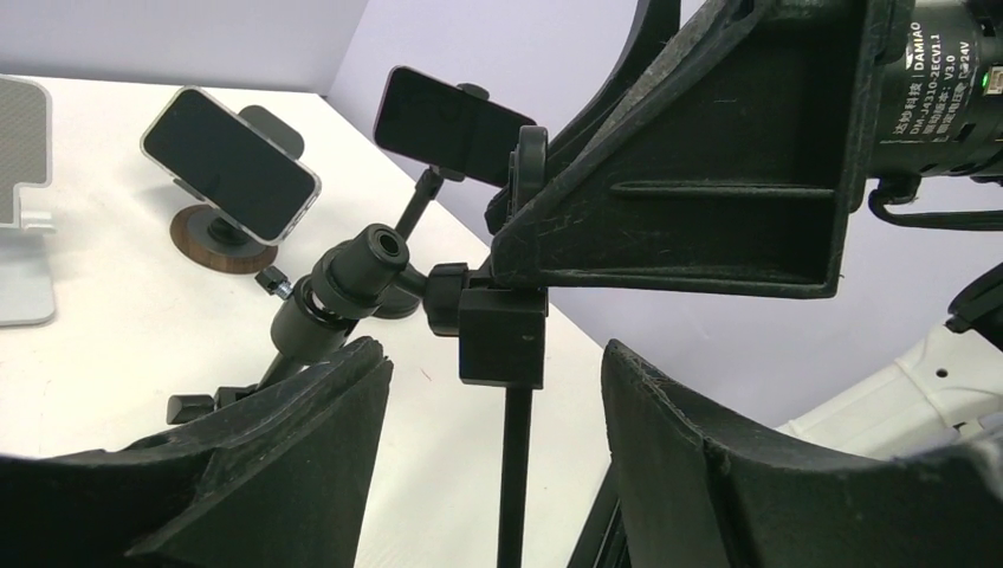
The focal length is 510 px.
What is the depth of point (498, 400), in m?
0.55
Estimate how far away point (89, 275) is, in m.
0.39
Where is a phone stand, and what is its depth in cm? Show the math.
Location: (26, 109)
Opposite edges: (27, 82), (27, 324)
Apparent span = 324 - 82 = 242 px
True span ≈ 15.7 cm
Distance = focal length × true span / apparent span = 510 × 15.7 / 242 = 33.1 cm
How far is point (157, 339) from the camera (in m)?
0.39
